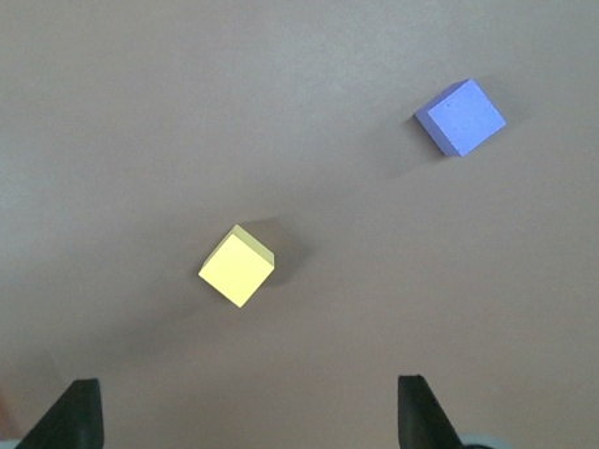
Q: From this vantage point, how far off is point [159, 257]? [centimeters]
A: ~61.1 cm.
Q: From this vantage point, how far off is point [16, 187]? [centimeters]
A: ~59.2 cm.
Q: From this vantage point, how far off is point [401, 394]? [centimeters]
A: ~15.1 cm.
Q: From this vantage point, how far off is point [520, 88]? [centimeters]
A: ~58.3 cm.
